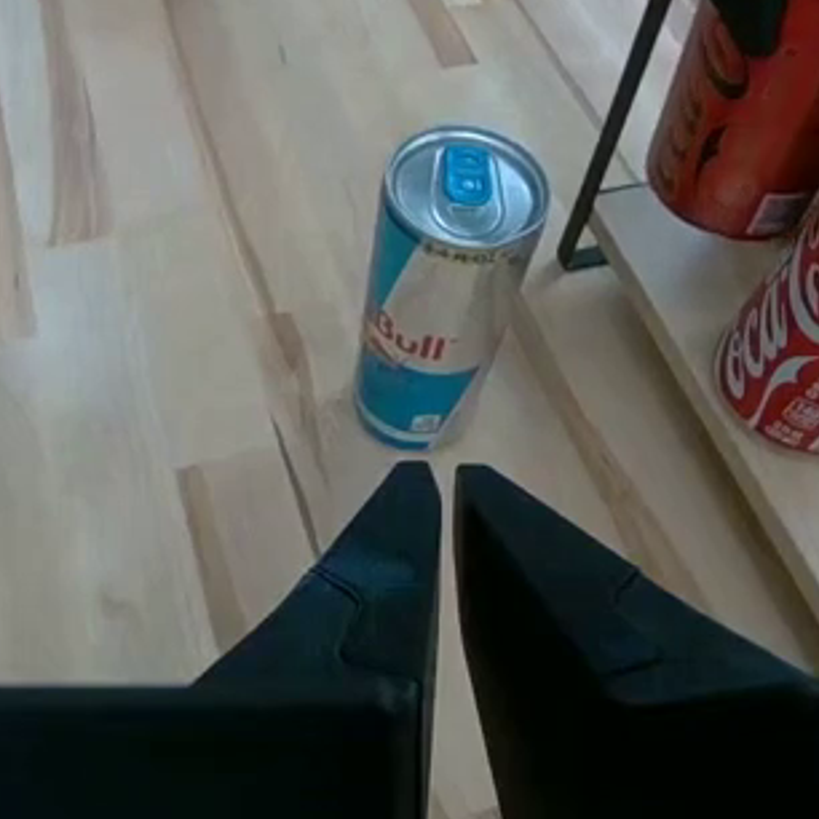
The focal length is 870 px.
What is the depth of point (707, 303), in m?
0.364
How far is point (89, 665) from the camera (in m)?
0.308
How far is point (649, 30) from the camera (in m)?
0.325
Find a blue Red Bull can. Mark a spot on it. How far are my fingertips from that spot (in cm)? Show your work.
Where the fingertips would meet: at (462, 506), depth: about 10.9 cm
Blue Red Bull can: at (467, 180), depth: about 27.0 cm
Forward = object depth - fingertip depth = 27.0 - 10.9 = 16.1 cm
Right of the fingertips: about 1.7 cm
Down from the fingertips: about -7.4 cm
Straight-line distance = sqrt(forward^2 + right^2 + down^2) = sqrt(16.1^2 + 1.7^2 + (-7.4)^2) = 17.8 cm
